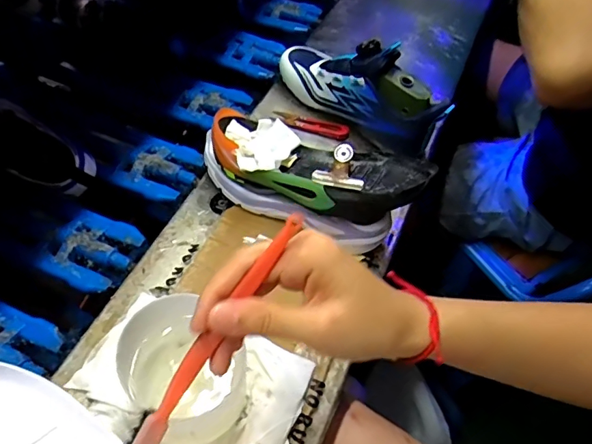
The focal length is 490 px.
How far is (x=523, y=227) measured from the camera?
799 millimetres

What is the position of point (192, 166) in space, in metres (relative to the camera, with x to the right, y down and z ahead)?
(-0.134, -0.072, 0.635)

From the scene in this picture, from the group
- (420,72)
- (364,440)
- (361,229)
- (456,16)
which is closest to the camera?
(364,440)

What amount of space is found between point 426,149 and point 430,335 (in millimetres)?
411

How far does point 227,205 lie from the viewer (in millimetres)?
560

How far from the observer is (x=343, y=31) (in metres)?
0.781

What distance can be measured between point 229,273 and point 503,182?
63.4cm

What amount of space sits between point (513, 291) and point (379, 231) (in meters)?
0.408

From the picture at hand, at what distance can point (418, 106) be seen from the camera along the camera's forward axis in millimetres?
578

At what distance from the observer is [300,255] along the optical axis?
259 millimetres

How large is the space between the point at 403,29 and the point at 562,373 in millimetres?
650

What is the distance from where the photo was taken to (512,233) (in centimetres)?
81.5

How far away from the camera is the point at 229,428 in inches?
15.91

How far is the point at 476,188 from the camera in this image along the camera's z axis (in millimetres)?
792

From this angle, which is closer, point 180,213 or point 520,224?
point 180,213

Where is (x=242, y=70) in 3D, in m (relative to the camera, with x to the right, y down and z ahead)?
(-0.083, -0.236, 0.763)

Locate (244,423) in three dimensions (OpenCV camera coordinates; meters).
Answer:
(-0.043, 0.166, 0.407)

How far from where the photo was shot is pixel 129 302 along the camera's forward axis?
482 millimetres

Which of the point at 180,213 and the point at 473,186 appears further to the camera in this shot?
the point at 473,186

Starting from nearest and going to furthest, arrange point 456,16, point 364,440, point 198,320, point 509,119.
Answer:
1. point 198,320
2. point 364,440
3. point 456,16
4. point 509,119

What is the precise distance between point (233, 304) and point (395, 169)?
12.23 inches

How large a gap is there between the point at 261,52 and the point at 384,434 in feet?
1.948

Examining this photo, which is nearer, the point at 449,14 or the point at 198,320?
the point at 198,320
